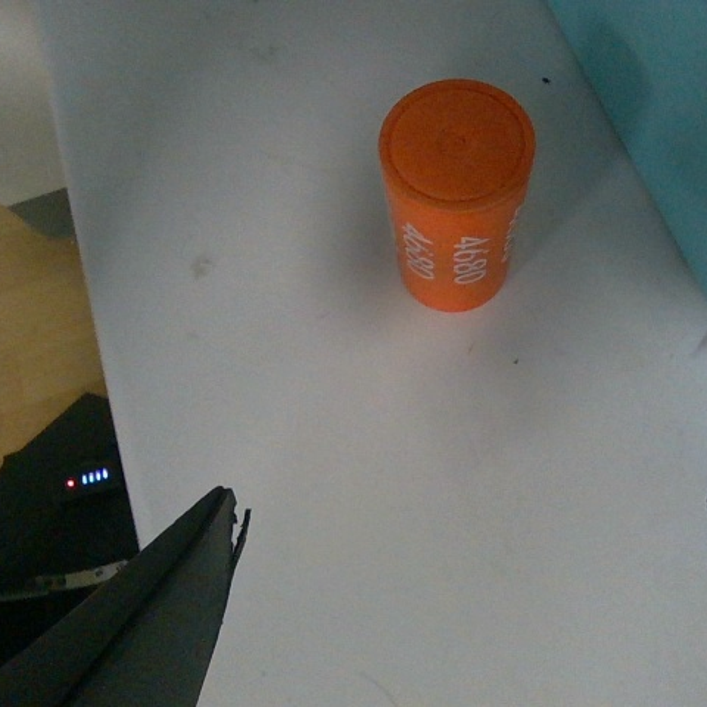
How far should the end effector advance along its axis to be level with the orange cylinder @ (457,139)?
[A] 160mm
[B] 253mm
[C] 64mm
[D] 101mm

[D]

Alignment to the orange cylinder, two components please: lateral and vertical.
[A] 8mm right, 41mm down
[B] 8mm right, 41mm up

[B]

